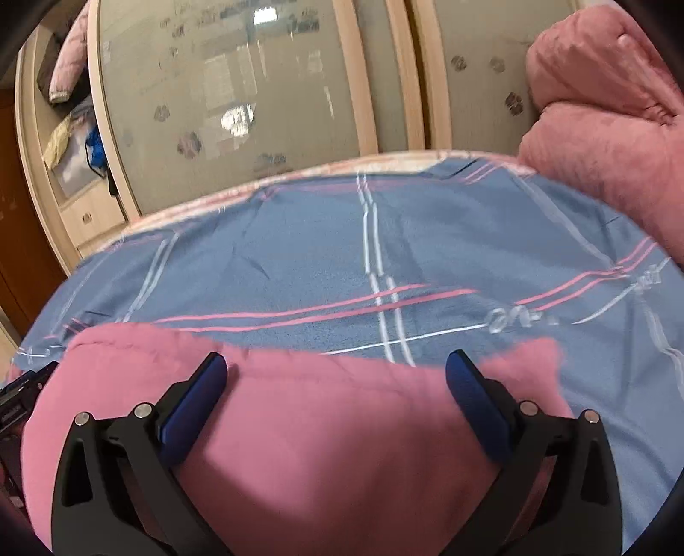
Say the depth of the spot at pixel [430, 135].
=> 66.2 cm.
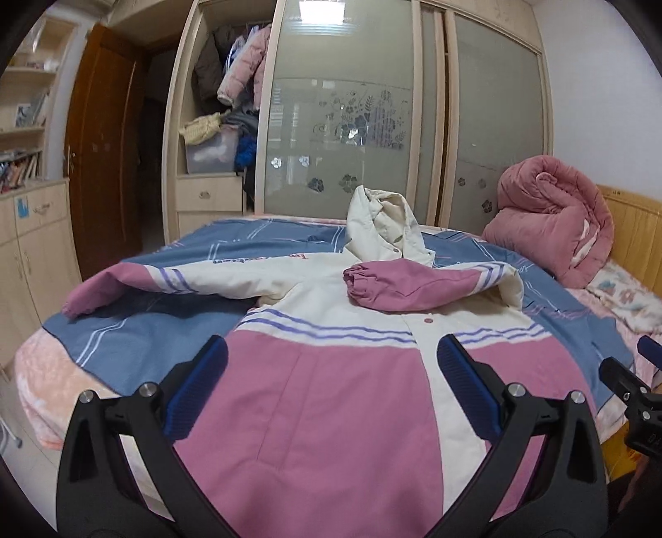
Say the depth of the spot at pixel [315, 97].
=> 107.5 cm.
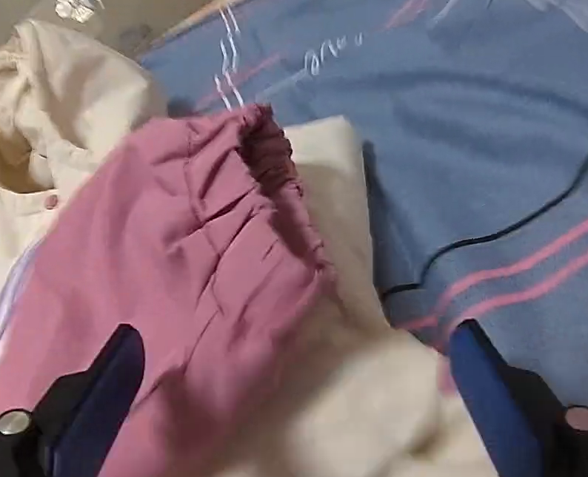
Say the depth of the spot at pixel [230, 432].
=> 13.1 cm.
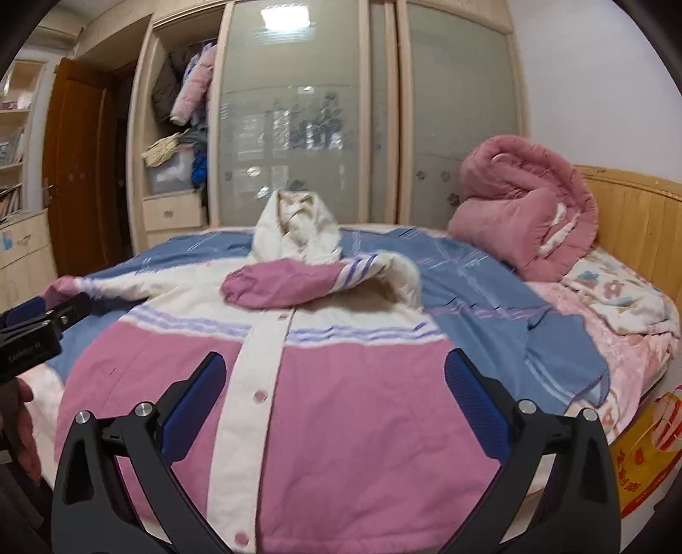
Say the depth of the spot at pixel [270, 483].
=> 18.1 cm.
